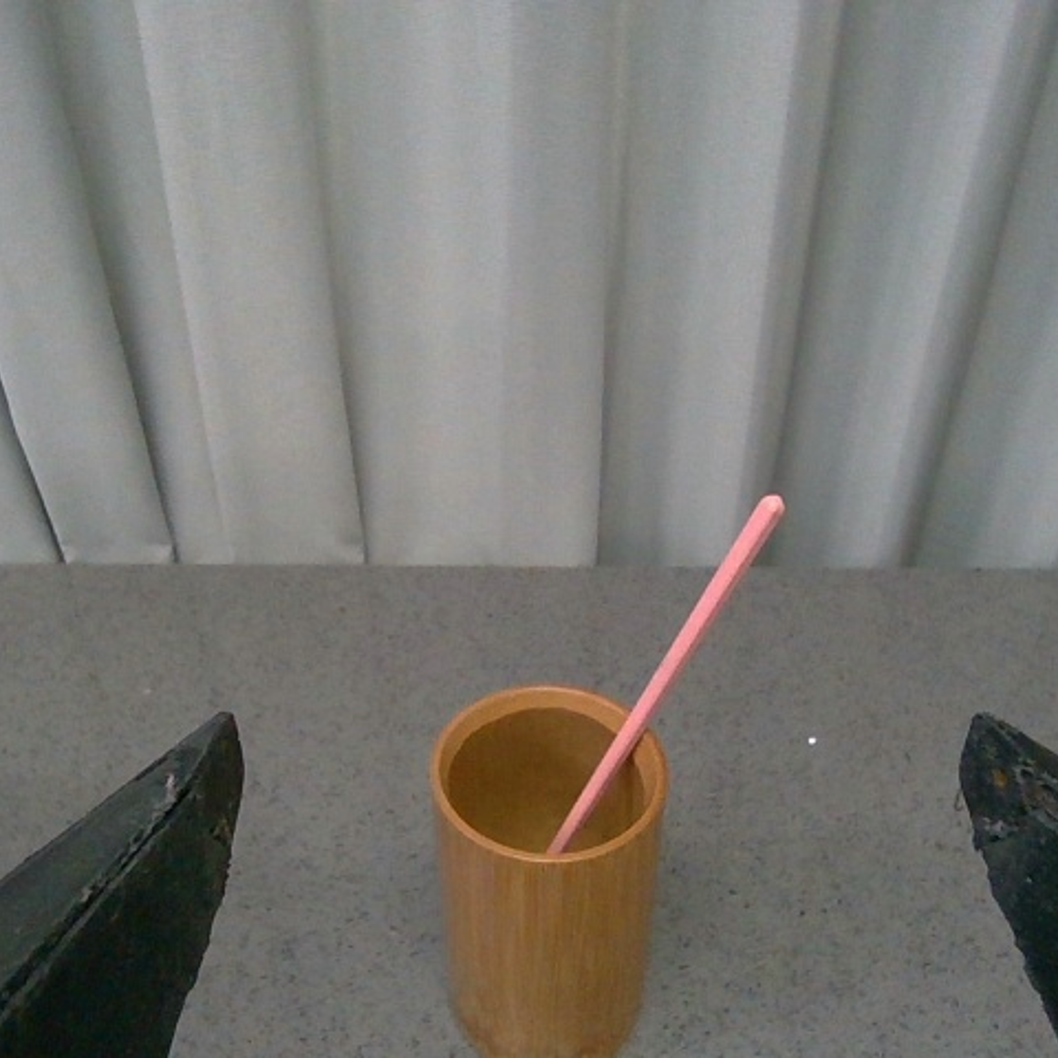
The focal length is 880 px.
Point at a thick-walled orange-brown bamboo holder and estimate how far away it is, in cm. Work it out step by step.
Position in the image: (547, 931)
Endpoints: (441, 871), (655, 871)
Apparent size = 655 − 441 = 214 px
Real size ≈ 7.2 cm
Depth = focal length × real size ÷ apparent size = 880 × 7.2 ÷ 214 = 29.6 cm
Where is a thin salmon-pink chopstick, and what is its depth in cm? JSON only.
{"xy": [768, 512], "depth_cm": 28.5}
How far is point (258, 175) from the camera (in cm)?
48.8
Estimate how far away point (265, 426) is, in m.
0.57
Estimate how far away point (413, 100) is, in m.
0.49
